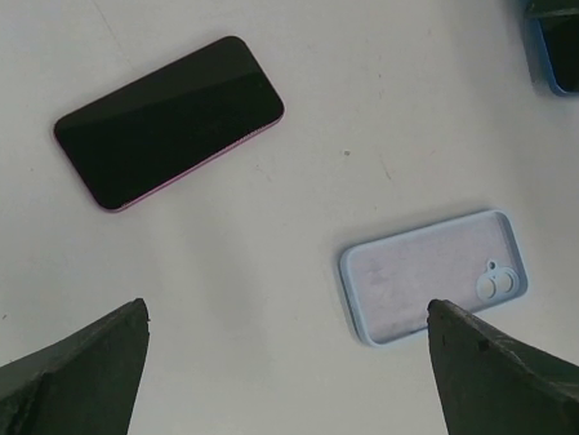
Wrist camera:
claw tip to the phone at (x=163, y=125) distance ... 23.5cm.
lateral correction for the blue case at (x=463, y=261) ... Right.
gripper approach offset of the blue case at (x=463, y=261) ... 16.4cm.
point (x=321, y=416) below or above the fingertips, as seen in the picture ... Below.
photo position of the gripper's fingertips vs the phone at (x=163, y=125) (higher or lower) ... Lower.
